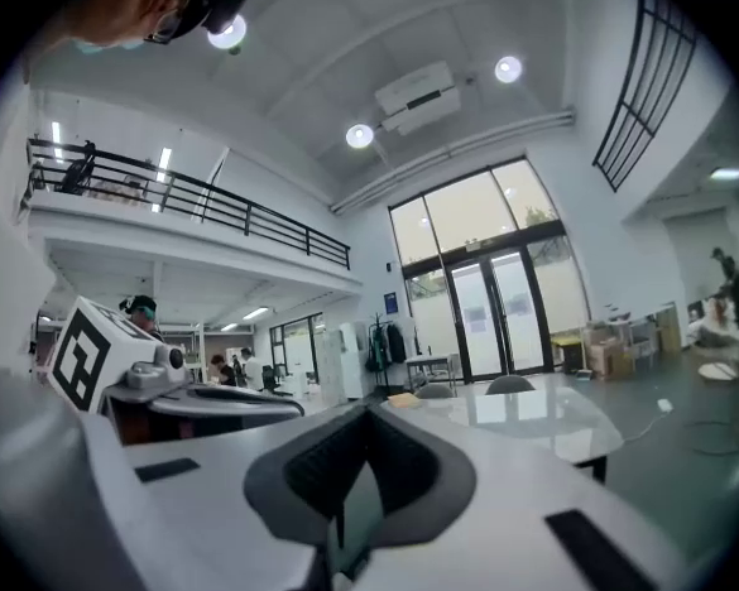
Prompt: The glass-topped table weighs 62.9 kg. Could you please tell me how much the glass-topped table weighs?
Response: 62.9 kg

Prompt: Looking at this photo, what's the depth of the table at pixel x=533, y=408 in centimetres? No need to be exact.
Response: The table at pixel x=533, y=408 lies at roughly 65 cm from the camera.

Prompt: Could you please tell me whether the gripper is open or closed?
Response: The gripper's dark fingers appear to be closed, with their tips meeting.

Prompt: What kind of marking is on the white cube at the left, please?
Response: It has a black-and-white square marker pattern, similar to a fiducial tag.

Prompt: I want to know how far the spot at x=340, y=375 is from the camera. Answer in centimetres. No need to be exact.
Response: From where the picture was taken, the spot at x=340, y=375 is about 413 cm away.

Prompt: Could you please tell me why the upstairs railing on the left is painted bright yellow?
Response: It's actually black, not yellow.

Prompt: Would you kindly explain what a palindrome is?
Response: A palindrome is a word or phrase that reads the same forwards and backwards, such as "level".

